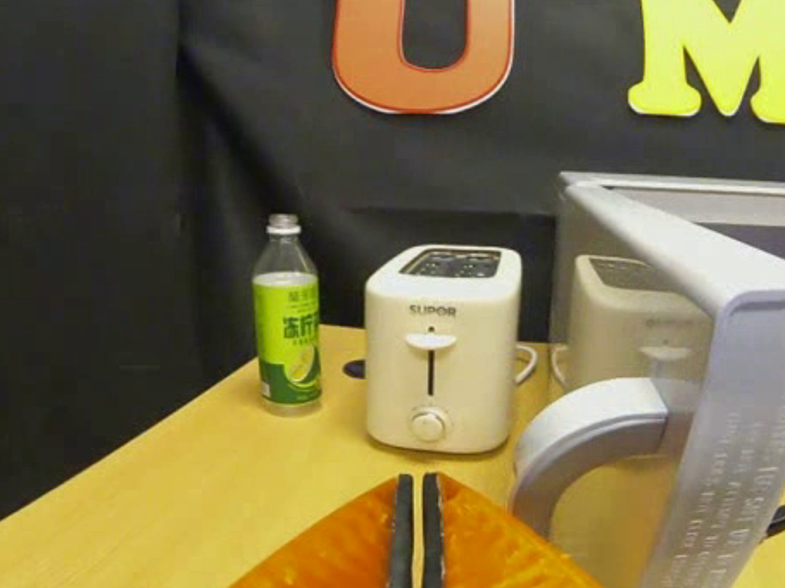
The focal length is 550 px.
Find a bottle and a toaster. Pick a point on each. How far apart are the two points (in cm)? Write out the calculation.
Bottle: pixel (285, 281), depth ≈ 45.9 cm
Toaster: pixel (445, 285), depth ≈ 42.2 cm
Difference in the image plane ≈ 13.8 cm
Depth difference = 45.9 − 42.2 = 3.7 cm
Distance = √(difference in the image plane² + depth difference²) = √(13.8² + 3.7²) = 14.3 cm
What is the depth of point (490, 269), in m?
0.485
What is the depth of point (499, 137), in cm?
77.9
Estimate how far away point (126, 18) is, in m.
0.657
